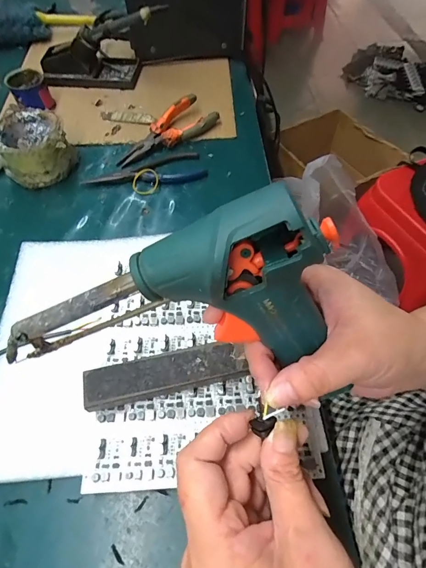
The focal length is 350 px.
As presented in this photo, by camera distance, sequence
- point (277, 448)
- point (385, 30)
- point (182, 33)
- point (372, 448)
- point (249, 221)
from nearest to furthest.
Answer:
point (249, 221) < point (277, 448) < point (372, 448) < point (182, 33) < point (385, 30)

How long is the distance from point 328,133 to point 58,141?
0.903 metres

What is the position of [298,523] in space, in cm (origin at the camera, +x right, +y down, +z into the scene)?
(3.8, 10.7, 15.6)

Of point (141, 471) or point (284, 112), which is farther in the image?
point (284, 112)

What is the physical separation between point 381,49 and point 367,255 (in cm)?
158.6

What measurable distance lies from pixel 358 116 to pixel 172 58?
163.3 cm

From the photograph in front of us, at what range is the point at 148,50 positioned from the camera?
1.895 feet

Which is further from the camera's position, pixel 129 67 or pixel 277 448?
pixel 129 67

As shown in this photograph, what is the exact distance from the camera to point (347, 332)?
193mm

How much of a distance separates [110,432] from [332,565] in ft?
0.593

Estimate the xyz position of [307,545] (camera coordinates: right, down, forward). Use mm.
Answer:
(40, 112, 150)

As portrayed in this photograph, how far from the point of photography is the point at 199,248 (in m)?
0.160

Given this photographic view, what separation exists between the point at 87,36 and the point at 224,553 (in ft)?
2.097

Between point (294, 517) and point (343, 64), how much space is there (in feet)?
7.598

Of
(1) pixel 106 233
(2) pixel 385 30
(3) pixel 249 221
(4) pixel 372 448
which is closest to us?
(3) pixel 249 221

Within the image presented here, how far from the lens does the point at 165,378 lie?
26.9cm

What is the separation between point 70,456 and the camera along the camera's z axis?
0.877 ft

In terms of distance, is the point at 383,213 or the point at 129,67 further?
the point at 383,213

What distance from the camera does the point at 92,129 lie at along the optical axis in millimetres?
511

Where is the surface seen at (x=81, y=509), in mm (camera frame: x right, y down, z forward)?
(-99, 169, 261)

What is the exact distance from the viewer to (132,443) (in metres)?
0.266

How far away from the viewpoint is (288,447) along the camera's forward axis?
175 millimetres

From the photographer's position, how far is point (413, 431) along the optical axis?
0.300m
